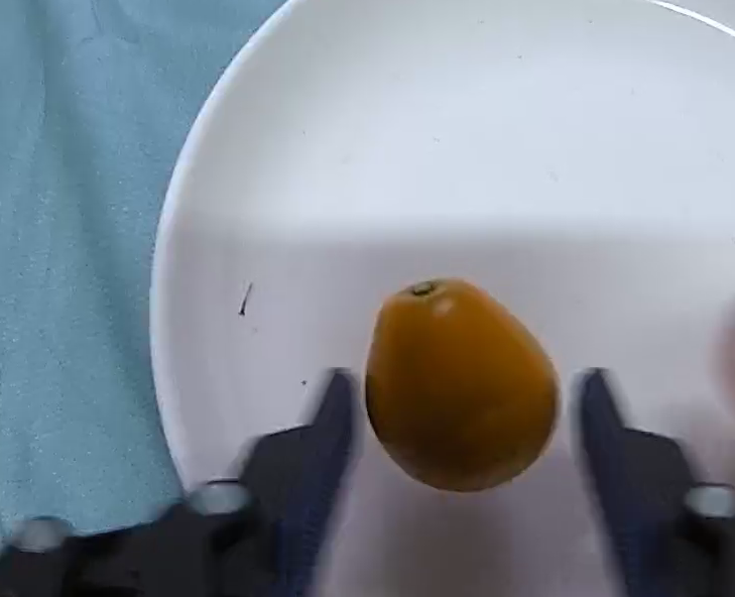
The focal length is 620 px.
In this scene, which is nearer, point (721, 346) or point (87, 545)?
point (87, 545)

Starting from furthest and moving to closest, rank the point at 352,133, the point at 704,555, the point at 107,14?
the point at 107,14 → the point at 352,133 → the point at 704,555

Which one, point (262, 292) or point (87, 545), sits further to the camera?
point (262, 292)

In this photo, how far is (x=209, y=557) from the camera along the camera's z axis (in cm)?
7.2

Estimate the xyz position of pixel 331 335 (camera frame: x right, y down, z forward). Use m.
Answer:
(-0.010, 0.010, 0.162)

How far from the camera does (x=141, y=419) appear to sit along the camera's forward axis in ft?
0.53

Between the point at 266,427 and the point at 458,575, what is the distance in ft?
0.20

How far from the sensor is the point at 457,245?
16.9 cm

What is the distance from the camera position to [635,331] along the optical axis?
16.0 cm

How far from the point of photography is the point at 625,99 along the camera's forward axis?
176mm

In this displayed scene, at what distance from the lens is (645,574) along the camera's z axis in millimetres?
66

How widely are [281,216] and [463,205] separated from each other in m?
0.05

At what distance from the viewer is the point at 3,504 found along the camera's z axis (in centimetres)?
15.6

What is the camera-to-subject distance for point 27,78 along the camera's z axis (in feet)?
0.63

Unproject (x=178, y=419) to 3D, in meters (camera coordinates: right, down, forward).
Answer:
(-0.043, 0.028, 0.134)

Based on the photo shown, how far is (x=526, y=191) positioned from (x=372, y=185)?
44 millimetres

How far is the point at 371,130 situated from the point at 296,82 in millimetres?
26

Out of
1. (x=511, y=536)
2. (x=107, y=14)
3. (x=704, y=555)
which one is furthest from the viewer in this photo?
(x=107, y=14)

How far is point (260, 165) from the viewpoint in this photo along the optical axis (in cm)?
16.2

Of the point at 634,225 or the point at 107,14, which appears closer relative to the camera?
the point at 634,225

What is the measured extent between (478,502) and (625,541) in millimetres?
81

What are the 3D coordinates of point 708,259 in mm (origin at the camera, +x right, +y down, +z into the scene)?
(100, -10, 164)

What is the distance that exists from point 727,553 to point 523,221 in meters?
0.12
